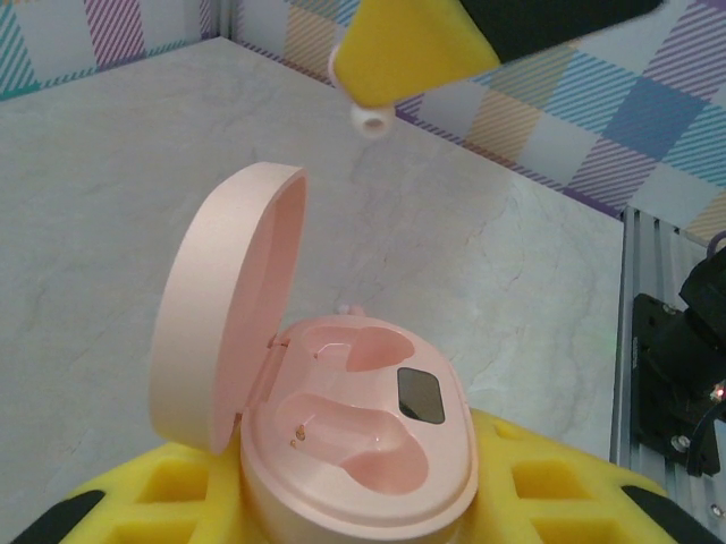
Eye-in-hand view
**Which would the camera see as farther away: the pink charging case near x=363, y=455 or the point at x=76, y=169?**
The point at x=76, y=169.

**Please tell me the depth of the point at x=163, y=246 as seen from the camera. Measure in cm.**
40.1 cm.

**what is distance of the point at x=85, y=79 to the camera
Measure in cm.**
56.6 cm.

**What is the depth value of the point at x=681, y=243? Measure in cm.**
62.3 cm.

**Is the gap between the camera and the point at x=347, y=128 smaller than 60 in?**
Yep.

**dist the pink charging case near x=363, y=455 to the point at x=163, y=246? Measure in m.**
0.378 m.

